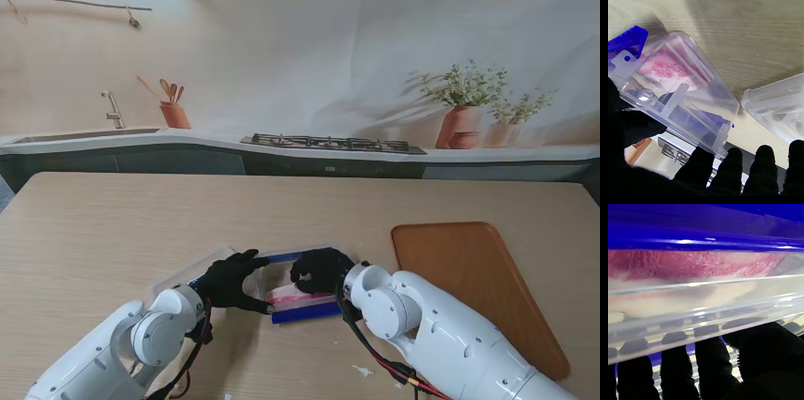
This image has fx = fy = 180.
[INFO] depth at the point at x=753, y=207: 9.6 cm.
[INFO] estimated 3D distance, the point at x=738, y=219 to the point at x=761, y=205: 1.5 cm.
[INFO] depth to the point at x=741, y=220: 9.4 cm.
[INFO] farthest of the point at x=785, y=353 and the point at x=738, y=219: The point at x=738, y=219.
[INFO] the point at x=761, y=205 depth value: 9.7 cm.
